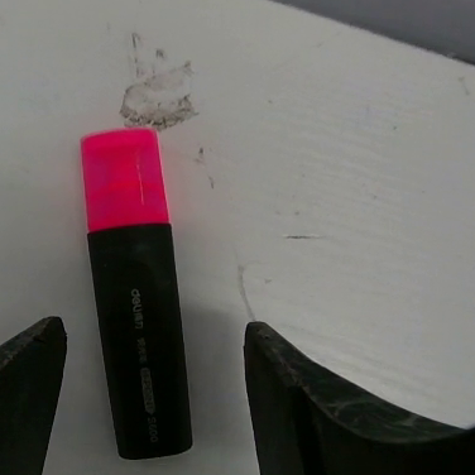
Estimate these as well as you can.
Prompt: Could you tell me the width of the stubby black marker @ <130, 239>?
Response: about 1.0 inches

Prompt: How wide should I open the fingers to get around the pink cap @ <124, 190>?
Response: about 1.0 inches

Prompt: What's the overall length of the stubby black marker @ <130, 239>?
Response: about 4.1 inches

